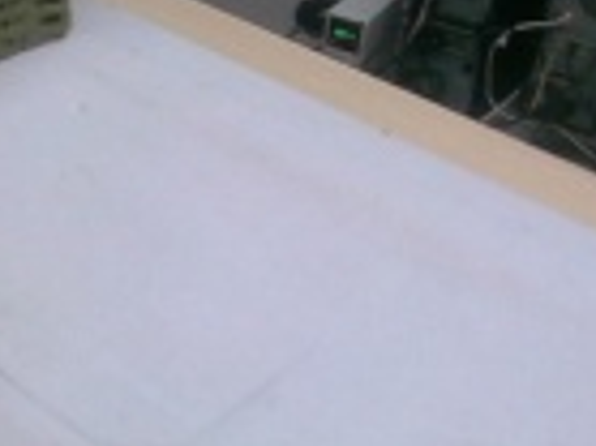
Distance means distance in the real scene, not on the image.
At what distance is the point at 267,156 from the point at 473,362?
0.489 feet

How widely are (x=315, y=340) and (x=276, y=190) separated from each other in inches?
3.77

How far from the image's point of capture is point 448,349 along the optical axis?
346 mm

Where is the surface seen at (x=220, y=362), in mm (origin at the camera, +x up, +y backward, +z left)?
(-50, -328, 28)

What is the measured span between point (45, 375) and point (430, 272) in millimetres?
158

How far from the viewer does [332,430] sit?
0.308m

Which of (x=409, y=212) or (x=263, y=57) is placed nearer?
(x=409, y=212)

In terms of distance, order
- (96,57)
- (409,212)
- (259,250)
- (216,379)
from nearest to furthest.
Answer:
(216,379) → (259,250) → (409,212) → (96,57)

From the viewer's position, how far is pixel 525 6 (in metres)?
1.749

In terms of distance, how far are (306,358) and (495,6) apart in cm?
143.6

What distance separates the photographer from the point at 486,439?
31.2cm

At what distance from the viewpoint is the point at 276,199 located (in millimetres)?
412

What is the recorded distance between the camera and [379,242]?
393 mm

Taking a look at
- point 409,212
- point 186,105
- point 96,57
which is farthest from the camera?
point 96,57

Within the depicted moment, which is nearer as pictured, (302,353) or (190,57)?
(302,353)

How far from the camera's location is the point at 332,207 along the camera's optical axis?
1.346 ft

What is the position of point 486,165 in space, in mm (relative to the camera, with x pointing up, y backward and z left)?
(28, -484, -94)

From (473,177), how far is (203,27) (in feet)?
0.736

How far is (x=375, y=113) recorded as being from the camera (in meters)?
0.512

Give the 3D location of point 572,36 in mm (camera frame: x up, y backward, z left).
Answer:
(323, -1710, -475)

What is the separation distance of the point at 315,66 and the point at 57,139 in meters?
0.177

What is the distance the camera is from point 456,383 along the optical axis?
0.331 m

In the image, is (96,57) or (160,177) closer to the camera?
(160,177)
